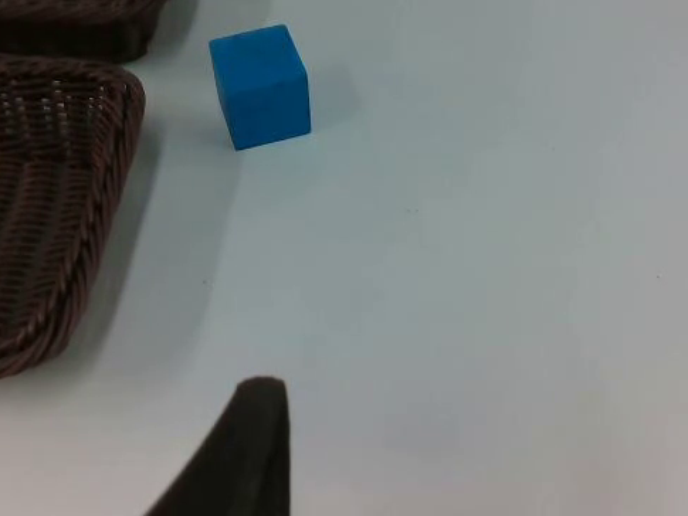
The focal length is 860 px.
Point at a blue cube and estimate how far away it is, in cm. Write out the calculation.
Location: (258, 87)
Edges: (250, 32), (276, 142)
Size in the image = √((276 - 250)² + (142 - 32)²) = 113 px
Physical size ≈ 6.8 cm
Distance = focal length · physical size / size in the image = 860 · 6.8 / 113 = 51.8 cm
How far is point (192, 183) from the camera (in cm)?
50.9
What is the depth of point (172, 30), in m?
0.599
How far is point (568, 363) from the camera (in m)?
0.425
